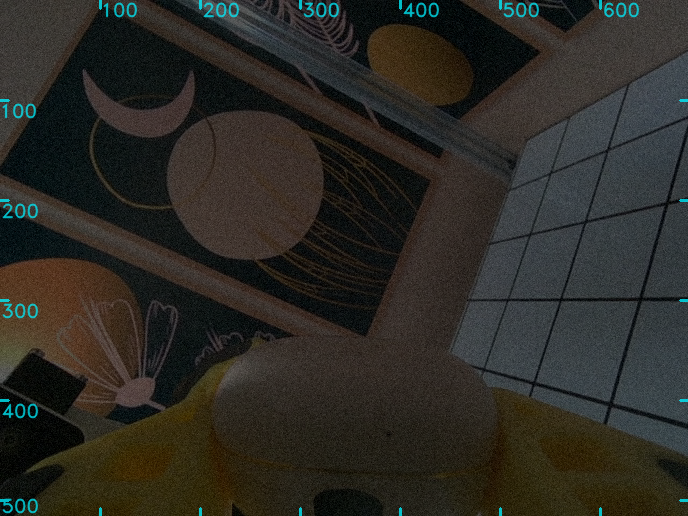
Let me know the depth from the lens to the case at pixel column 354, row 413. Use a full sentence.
Looking through the camera, the case at pixel column 354, row 413 is about 6.7 cm away.
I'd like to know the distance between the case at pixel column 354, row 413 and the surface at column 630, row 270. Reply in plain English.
Straight-line distance, the case at pixel column 354, row 413 to the surface at column 630, row 270: 44.2 cm.
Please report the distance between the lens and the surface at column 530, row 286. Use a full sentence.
The distance between the lens and the surface at column 530, row 286 is 54.6 cm.
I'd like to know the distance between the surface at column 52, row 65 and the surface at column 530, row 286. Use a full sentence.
As the crow flies, the surface at column 52, row 65 to the surface at column 530, row 286 is 78.2 cm.
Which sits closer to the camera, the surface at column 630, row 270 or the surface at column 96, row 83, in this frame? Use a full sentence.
In the comparison between the surface at column 630, row 270 and the surface at column 96, row 83, the closer to the camera is the surface at column 630, row 270.
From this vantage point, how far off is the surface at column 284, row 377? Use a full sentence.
The surface at column 284, row 377 sits 7.1 cm from the camera.
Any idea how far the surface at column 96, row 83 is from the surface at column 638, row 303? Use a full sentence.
Measured in 3D, the distance from the surface at column 96, row 83 to the surface at column 638, row 303 is 78.7 cm.
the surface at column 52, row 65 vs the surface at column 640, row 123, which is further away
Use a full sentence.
Measured from the camera, the farther of the surface at column 52, row 65 and the surface at column 640, row 123 is the surface at column 52, row 65.
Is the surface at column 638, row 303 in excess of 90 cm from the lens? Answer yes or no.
no
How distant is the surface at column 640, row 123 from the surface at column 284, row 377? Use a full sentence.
The estimated distance from the surface at column 640, row 123 to the surface at column 284, row 377 is 57.5 cm.
